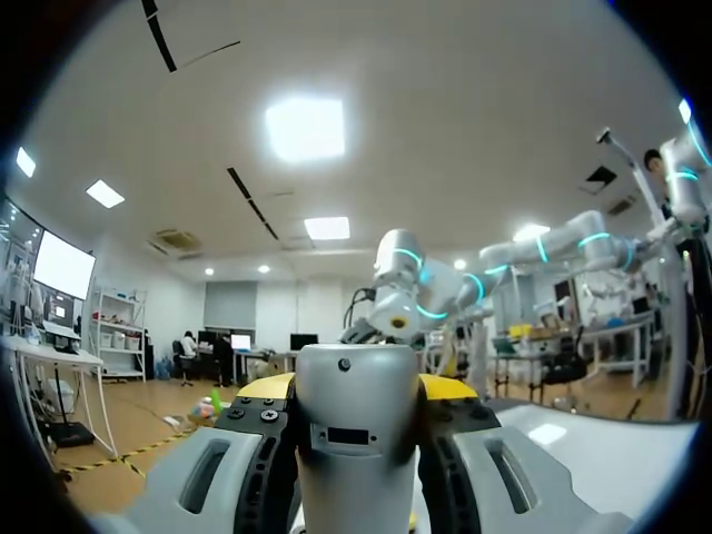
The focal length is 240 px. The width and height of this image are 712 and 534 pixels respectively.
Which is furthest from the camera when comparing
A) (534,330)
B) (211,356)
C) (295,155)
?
(211,356)

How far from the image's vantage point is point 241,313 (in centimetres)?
494.5

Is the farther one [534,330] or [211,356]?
[211,356]

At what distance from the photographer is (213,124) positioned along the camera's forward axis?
1381 millimetres

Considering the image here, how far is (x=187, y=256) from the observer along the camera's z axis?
3.790 metres

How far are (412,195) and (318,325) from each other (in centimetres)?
355.8

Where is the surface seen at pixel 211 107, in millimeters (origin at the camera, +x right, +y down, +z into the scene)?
(-1183, -1329, 1218)

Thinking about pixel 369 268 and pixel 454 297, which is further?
pixel 369 268

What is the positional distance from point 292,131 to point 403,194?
1.527m

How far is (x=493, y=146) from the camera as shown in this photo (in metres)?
1.807

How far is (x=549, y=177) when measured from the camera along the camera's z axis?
6.751 ft

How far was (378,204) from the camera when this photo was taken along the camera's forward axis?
2860 millimetres

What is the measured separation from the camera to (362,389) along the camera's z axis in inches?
3.26

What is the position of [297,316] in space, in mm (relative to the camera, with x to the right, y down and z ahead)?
(-1437, 927, 5114)

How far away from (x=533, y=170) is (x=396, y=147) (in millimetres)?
1692

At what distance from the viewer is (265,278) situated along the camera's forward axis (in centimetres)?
514.3

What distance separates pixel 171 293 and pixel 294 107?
4.935m

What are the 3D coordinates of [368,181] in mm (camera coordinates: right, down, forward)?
(78, -1020, 2436)

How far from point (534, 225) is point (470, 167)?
86.86 inches

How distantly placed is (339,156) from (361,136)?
0.319 meters

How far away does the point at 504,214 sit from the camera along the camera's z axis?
3.005 m

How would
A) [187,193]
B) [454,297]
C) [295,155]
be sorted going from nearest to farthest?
[454,297], [295,155], [187,193]
